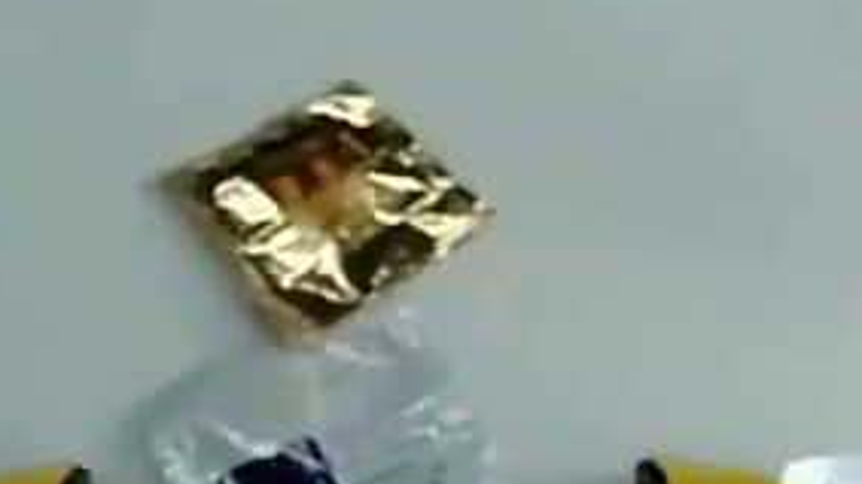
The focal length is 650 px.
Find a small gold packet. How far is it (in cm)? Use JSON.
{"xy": [327, 199], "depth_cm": 16.5}
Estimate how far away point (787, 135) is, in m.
0.182
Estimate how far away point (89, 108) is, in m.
0.190
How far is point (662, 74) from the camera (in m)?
0.199
